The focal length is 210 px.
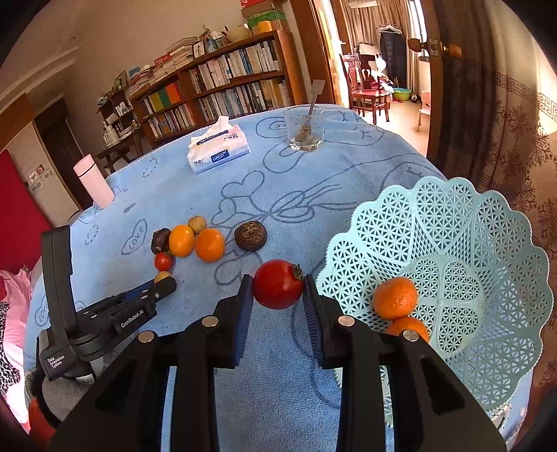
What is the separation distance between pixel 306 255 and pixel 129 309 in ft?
0.585

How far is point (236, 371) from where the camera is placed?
15.5 cm

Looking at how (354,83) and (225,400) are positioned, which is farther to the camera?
(354,83)

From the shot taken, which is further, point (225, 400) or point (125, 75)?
point (125, 75)

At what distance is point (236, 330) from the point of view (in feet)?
0.256

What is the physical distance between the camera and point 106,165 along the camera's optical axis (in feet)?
7.860

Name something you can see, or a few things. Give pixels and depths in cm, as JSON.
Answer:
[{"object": "basket", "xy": [453, 223], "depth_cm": 16.1}, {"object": "red tomato", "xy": [279, 284], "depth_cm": 11.9}]

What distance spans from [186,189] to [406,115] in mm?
3309

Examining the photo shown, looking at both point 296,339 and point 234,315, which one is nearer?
point 234,315

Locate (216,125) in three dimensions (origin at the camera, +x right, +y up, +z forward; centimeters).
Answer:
(-13.5, 23.0, 43.1)

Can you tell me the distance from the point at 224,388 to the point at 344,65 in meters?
2.882

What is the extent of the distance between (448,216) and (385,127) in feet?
8.527

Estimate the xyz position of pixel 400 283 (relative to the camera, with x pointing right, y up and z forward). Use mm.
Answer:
(98, -44, 144)

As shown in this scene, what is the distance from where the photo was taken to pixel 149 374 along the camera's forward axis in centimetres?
4.8

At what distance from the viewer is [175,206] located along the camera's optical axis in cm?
35.3

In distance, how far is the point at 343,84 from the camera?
6.712 ft

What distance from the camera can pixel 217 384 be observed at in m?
0.147

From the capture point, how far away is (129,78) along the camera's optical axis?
137.8 centimetres
